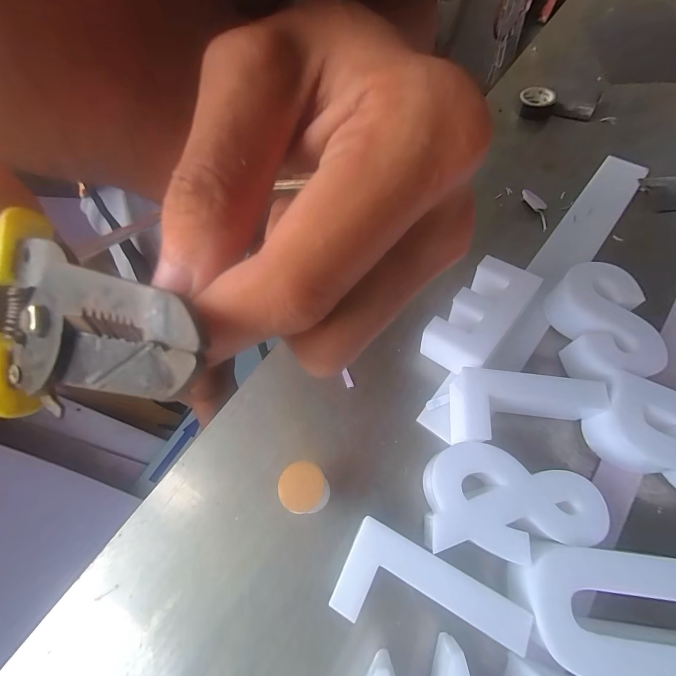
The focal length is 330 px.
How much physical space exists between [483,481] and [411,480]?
6.0cm

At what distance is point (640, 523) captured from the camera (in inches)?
9.79

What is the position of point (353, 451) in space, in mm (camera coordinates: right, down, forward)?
(13, 98, 288)

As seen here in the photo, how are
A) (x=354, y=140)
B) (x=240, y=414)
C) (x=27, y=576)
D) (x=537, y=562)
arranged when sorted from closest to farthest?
(x=354, y=140), (x=537, y=562), (x=240, y=414), (x=27, y=576)

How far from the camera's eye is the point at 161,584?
0.252 m

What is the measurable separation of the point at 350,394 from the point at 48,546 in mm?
1079

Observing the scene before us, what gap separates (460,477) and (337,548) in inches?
4.32

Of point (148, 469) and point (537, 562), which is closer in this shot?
point (537, 562)

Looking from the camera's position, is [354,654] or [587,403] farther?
[587,403]

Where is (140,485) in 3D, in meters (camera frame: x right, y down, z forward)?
(-0.533, 0.397, 0.898)

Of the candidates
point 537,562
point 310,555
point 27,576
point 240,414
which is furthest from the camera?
point 27,576

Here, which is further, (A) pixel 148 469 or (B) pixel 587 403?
(A) pixel 148 469

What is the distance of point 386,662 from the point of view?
22.1 centimetres

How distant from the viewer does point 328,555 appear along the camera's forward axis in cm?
25.4

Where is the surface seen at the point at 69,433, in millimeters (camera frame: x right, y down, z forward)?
(-678, 240, 839)

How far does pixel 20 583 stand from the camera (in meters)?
0.798

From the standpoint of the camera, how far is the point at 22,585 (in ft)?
2.627

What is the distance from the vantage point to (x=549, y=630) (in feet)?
0.633

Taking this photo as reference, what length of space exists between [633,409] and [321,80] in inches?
12.18

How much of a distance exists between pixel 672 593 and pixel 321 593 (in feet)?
0.717

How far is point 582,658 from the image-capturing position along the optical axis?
185 mm

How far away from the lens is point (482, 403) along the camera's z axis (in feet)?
0.846

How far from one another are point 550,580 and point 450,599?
6.3 cm
